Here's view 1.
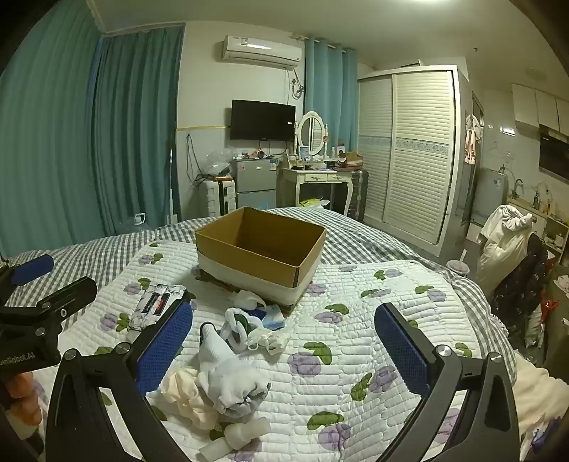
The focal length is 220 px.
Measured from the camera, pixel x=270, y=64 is 185 cm away.
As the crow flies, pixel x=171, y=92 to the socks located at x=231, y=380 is 240 cm.
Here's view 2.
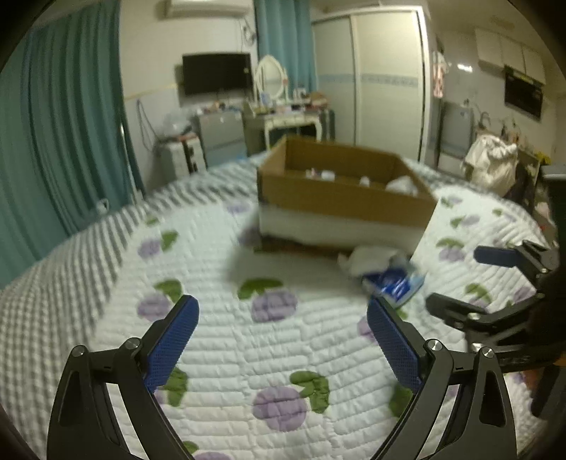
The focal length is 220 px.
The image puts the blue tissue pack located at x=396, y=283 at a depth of 22 cm.
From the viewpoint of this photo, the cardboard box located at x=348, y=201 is 22 cm away.
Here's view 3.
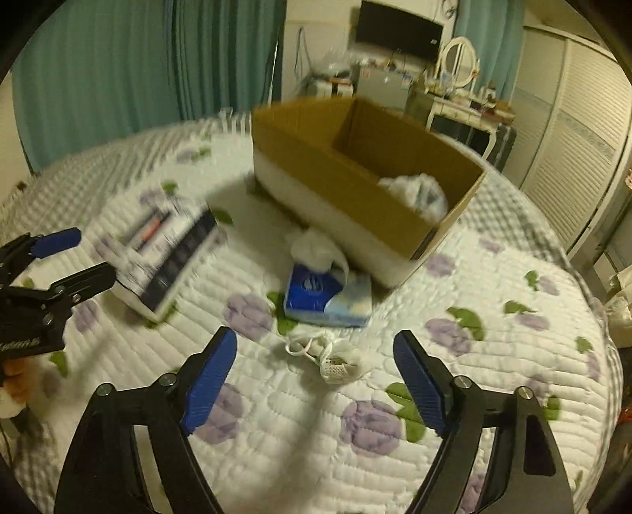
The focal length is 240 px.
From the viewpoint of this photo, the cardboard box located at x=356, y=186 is 17 cm away.
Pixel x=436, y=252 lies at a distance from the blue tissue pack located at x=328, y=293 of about 17 cm.
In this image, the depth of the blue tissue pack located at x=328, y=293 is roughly 20 cm.
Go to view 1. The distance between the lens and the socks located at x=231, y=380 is 18 cm.
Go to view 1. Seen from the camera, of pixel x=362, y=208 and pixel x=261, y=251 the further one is pixel x=362, y=208.
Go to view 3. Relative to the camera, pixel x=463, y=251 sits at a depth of 28 cm.
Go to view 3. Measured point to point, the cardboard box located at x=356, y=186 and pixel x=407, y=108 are 202 cm apart.
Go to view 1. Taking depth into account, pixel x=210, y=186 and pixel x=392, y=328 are 184 cm apart.
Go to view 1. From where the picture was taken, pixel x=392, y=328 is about 8 cm away.
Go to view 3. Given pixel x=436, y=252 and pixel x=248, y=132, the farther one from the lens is pixel x=248, y=132.
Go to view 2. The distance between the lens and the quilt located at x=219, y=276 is 25 cm.
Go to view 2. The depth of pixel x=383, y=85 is 168 cm.
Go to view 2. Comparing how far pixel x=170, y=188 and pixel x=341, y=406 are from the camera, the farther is pixel x=170, y=188.
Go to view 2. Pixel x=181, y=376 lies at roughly 15 cm from the camera.
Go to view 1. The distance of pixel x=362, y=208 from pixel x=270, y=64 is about 207 cm.
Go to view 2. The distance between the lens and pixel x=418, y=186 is 26 cm.
